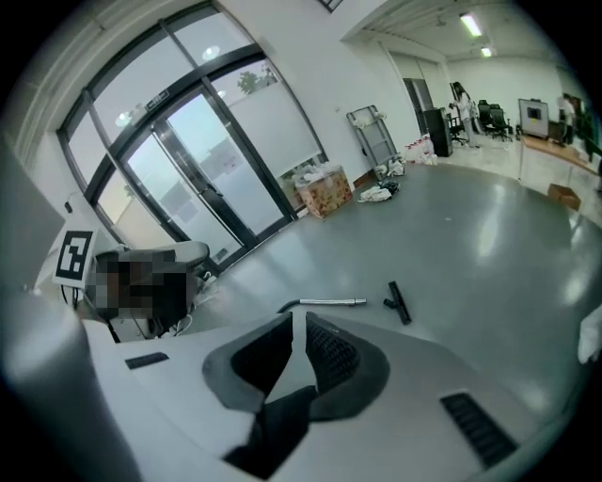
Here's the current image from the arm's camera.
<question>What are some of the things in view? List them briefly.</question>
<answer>Glass doors, patterned box, office chairs, desk, monitor, black-and-white marker</answer>
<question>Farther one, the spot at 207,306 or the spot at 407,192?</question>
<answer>The spot at 207,306.</answer>
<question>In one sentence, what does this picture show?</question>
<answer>A fisheye view from a robot or gripper camera shows a large room with a shiny grey-green floor, dark-framed glass doors and an office area in the background.</answer>
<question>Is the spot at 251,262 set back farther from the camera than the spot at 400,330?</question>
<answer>Yes.</answer>
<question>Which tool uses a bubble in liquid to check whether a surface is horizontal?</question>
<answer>A spirit level</answer>
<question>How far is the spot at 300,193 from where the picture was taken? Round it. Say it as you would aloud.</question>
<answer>Seven feet.</answer>
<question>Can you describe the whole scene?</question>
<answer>A wide, distorted camera view looks over a pale gripper towards a spacious indoor room with a glossy floor. Tall dark-framed glass doors are on the left, with a patterned box and other items near the wall beside them. In the background on the right, a person stands near office chairs, and there is a desk with a monitor.</answer>
